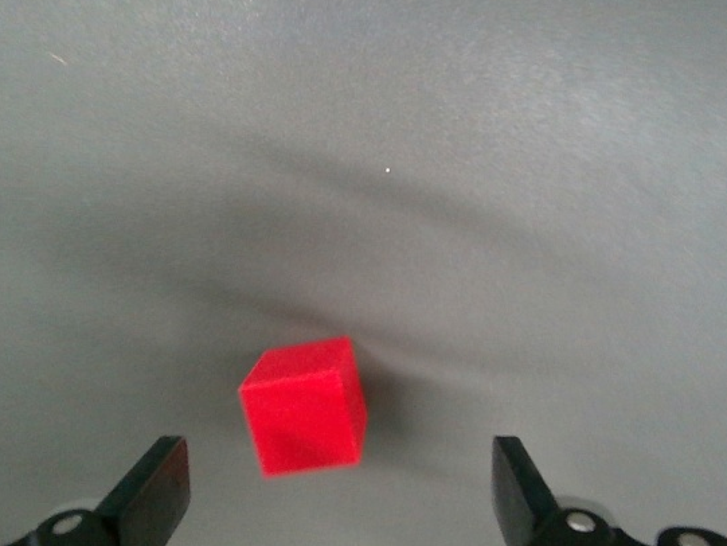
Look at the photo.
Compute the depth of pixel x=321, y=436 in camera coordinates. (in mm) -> Around 176mm
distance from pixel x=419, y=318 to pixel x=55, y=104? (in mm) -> Around 165mm
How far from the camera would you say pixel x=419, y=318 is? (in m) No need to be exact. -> Around 0.21m
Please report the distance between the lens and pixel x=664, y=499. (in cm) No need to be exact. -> Around 22cm
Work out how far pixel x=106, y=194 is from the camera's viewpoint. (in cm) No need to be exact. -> Around 21cm
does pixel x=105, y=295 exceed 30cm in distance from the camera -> No
